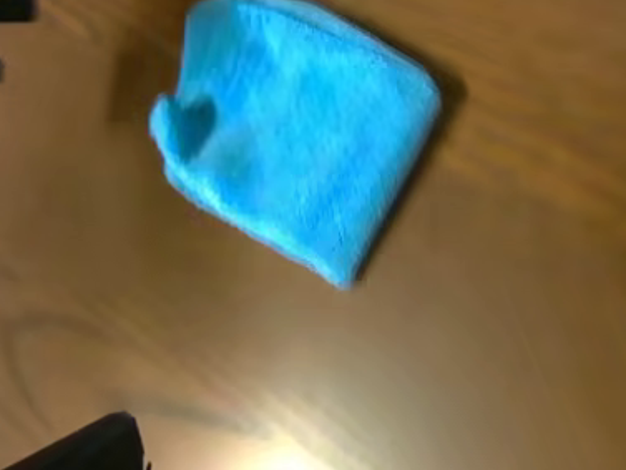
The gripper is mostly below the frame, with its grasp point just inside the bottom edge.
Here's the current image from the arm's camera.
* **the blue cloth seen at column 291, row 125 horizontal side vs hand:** left
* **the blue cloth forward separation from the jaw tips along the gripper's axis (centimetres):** 25
